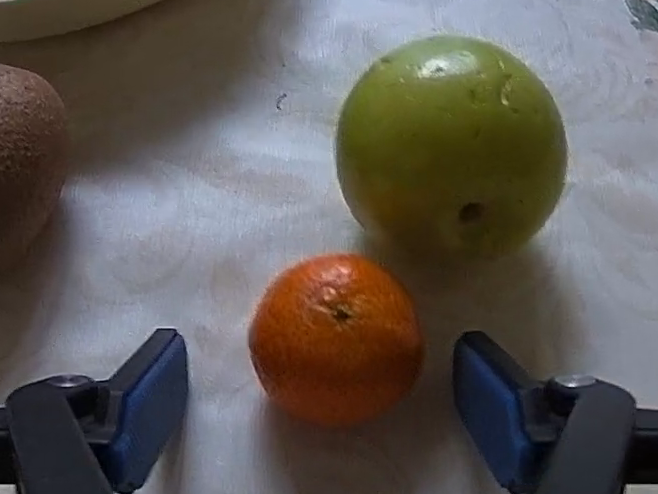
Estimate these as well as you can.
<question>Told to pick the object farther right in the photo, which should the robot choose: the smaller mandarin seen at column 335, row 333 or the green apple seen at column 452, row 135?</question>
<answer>the green apple</answer>
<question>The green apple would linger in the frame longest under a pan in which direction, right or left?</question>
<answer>right</answer>
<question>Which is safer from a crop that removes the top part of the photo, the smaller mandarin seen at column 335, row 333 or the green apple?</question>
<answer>the smaller mandarin</answer>
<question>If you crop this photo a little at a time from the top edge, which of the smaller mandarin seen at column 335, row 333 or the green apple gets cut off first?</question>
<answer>the green apple</answer>
